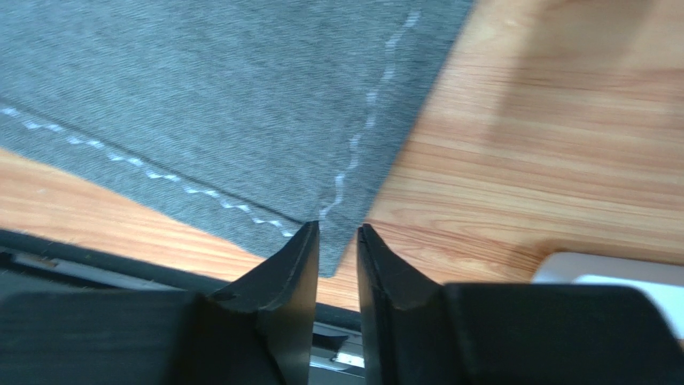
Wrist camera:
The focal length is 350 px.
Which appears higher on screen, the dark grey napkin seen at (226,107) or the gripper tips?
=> The dark grey napkin seen at (226,107).
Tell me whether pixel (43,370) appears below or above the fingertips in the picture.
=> Below.
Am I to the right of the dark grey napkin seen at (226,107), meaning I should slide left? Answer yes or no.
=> Yes.
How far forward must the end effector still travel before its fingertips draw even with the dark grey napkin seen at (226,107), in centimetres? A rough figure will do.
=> Approx. 6 centimetres.
